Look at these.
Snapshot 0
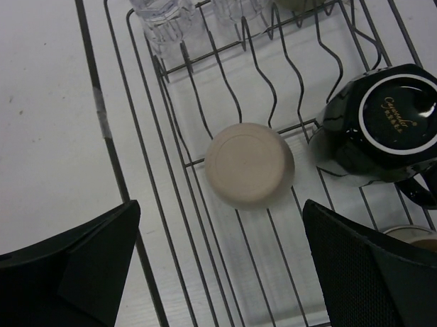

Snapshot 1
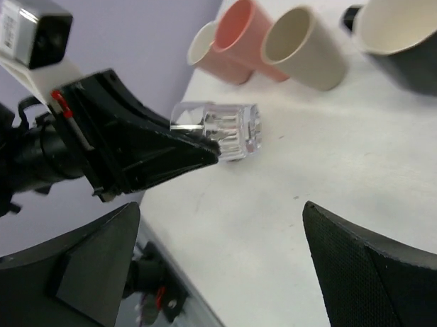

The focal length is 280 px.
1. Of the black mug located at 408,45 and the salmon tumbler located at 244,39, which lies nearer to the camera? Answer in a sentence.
That would be the black mug.
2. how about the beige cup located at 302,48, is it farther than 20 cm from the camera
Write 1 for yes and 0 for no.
1
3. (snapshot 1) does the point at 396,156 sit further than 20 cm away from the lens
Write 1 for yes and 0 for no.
1
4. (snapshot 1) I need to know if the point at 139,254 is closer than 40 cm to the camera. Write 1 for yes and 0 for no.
0
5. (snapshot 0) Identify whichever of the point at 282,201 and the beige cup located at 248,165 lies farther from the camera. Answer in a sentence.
That's the point at 282,201.
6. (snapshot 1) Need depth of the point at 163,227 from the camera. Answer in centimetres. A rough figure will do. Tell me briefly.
Close to 65 cm.
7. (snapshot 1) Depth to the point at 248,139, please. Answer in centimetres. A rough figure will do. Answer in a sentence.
I'd say 24 cm.
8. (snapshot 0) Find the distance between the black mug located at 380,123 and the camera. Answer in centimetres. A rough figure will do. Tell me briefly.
Estimated at 16 cm.
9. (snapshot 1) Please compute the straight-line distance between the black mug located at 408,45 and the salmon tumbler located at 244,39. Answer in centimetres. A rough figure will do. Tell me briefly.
About 22 cm apart.
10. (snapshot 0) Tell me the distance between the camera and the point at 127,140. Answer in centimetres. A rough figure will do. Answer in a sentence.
The camera is 34 cm from the point at 127,140.
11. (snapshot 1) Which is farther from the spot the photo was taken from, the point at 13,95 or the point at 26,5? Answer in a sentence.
That's the point at 13,95.
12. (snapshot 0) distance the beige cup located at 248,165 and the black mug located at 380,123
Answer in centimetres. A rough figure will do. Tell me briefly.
Around 8 cm, point to point.
